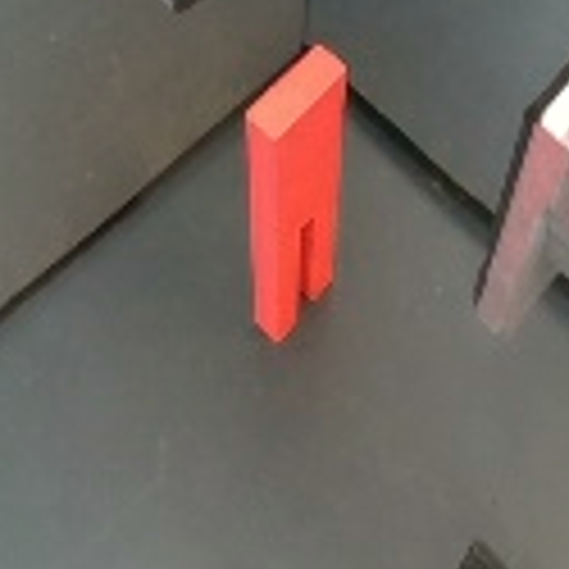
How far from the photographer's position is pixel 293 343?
331 millimetres

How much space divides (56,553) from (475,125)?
24.3 cm

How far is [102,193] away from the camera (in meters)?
0.350

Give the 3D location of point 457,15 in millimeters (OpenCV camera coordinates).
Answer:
(88, -103, 360)

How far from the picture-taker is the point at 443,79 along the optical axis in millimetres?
363

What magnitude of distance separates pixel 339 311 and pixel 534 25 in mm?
141

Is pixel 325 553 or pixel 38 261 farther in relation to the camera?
pixel 38 261

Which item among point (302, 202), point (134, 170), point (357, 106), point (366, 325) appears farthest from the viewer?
point (357, 106)

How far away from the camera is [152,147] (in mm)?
363

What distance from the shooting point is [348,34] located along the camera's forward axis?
1.290 feet

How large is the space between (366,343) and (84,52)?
0.560ft

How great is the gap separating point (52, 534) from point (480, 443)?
0.181m

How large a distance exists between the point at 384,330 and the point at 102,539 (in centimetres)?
14.2

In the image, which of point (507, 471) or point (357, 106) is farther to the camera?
point (357, 106)

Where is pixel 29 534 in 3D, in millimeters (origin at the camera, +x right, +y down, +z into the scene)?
(-103, 76, 290)

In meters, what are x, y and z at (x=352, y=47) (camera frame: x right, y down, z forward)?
(0.038, -0.098, 0.391)

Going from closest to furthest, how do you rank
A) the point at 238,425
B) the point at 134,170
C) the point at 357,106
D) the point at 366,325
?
1. the point at 238,425
2. the point at 366,325
3. the point at 134,170
4. the point at 357,106

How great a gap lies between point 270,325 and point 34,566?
12.3 centimetres

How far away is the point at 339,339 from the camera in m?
0.332

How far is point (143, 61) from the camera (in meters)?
0.358

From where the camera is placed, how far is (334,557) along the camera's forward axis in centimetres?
28.7

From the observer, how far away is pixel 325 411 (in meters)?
0.315
